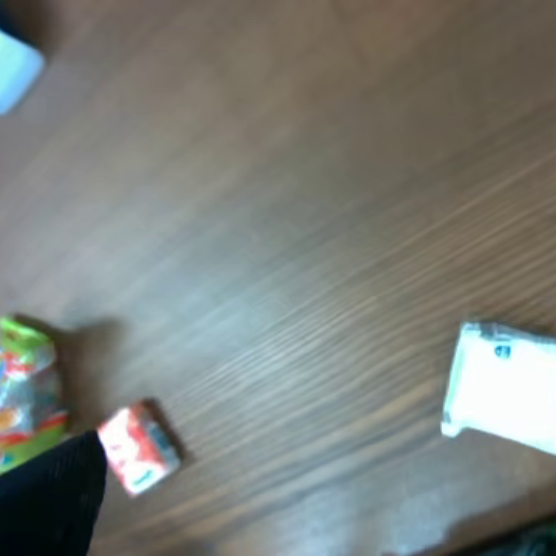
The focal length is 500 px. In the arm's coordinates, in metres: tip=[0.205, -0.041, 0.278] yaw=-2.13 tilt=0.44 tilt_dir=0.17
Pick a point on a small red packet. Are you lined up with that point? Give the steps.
Small red packet: pixel (139, 450)
Spot straight below the gripper: (466, 284)
Gap right in the picture ~ -0.282 m
Gap up in the picture ~ -0.161 m
Picture right, in the arm's axes = (cos(yaw), sin(yaw)) = (cos(-2.13), sin(-2.13)) = (-0.531, -0.848)
Picture up, in the arm's axes = (-sin(yaw), cos(yaw)) = (0.848, -0.531)
Move = gap right * picture right + gap up * picture up = -0.282 * (-0.531, -0.848) + (-0.161) * (0.848, -0.531) = (0.013, 0.325) m
Goal = tip + move = (0.205, -0.041) + (0.013, 0.325) = (0.218, 0.284) m
Distance to move = sqrt(0.013**2 + 0.325**2) = 0.325 m
Lined up (within 0.02 m)? 0.325 >= 0.02, so no
